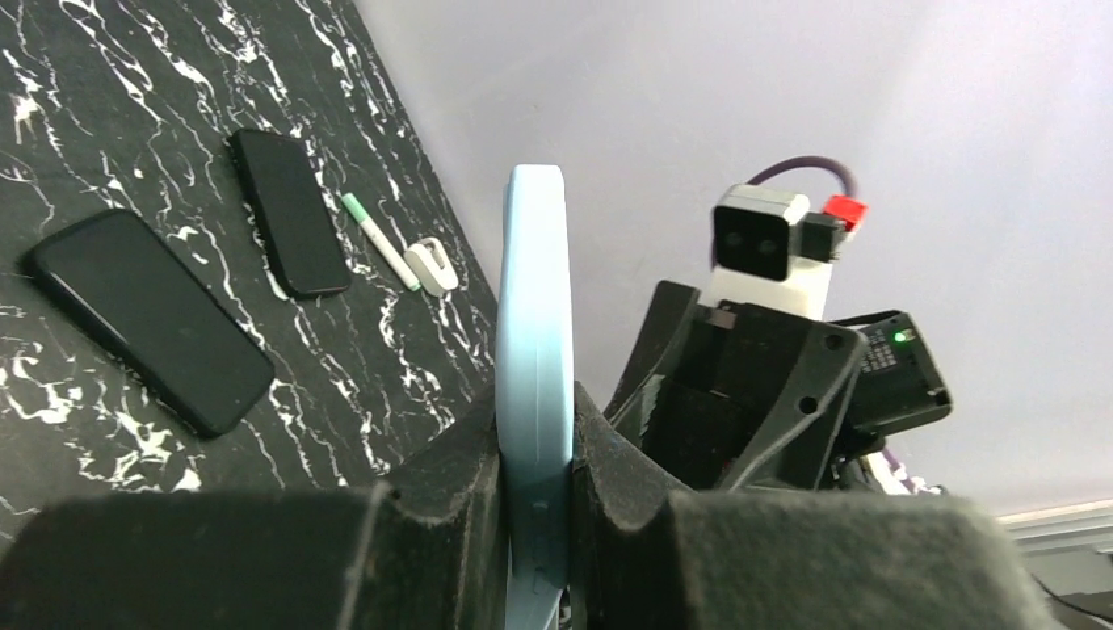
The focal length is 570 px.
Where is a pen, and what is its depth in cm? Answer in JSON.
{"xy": [349, 200], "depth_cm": 57.2}
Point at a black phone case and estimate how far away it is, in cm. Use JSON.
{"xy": [99, 328], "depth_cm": 32.7}
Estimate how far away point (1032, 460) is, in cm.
69.3
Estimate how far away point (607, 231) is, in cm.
76.1
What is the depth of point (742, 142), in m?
0.68
